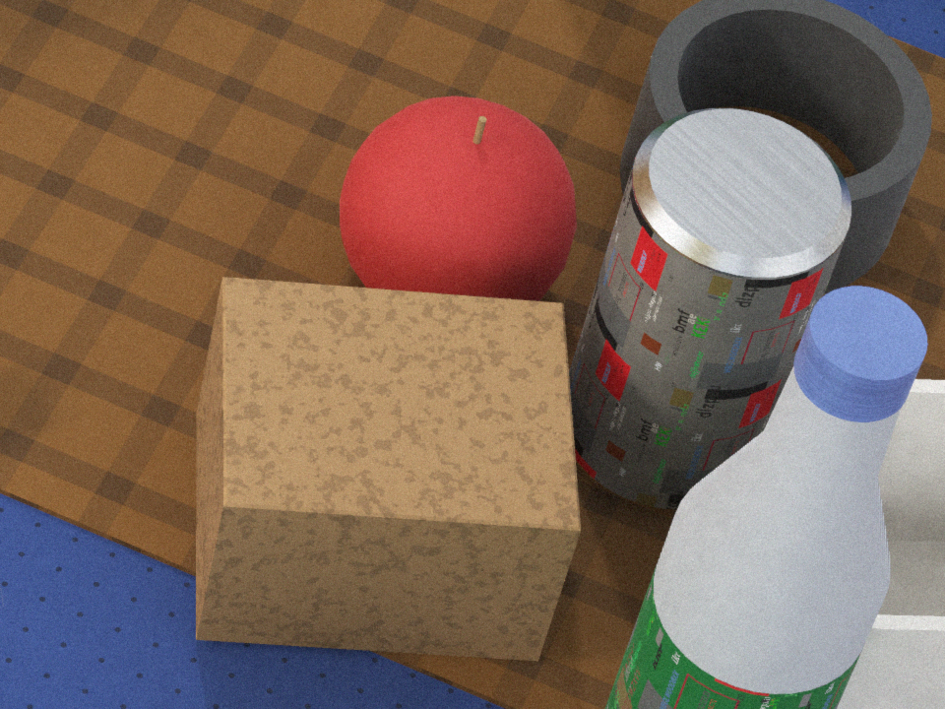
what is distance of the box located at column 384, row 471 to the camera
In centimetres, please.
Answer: 111.1 centimetres
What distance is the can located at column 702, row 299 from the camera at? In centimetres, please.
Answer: 112.6 centimetres
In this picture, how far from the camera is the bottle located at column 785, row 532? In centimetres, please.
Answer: 99.3 centimetres
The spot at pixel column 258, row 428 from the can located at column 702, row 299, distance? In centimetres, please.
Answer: 13.5 centimetres
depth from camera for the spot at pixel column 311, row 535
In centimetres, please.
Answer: 110.7 centimetres
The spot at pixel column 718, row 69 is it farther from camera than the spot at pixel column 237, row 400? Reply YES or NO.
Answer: YES
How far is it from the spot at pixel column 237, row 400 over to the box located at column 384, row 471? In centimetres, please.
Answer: 4.8 centimetres
